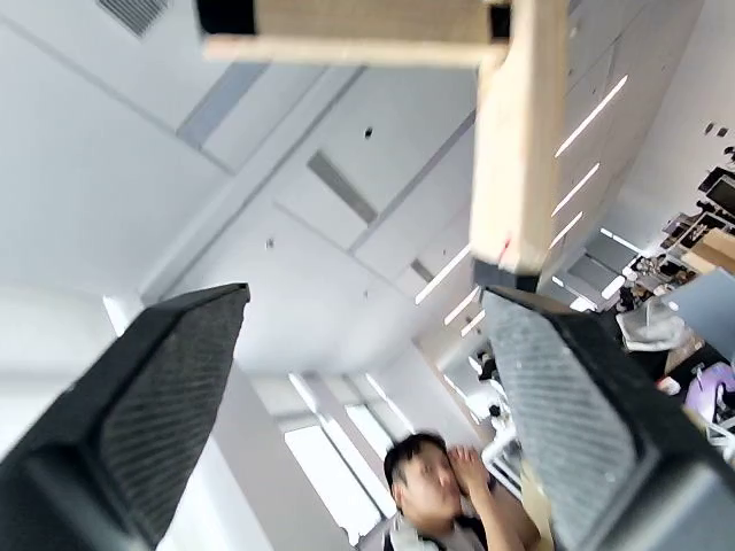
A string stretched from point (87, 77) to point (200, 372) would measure 149.0 cm.
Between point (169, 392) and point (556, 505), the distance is 7.6 cm.
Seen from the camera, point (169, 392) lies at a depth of 6.3 cm.
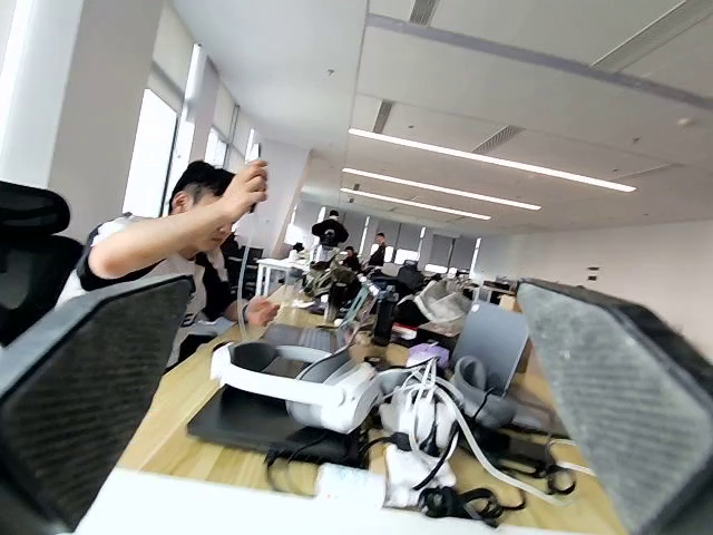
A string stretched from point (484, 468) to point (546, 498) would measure 9.3 cm.
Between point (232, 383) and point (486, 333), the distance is 69.7 cm.
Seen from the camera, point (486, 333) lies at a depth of 95.2 cm.
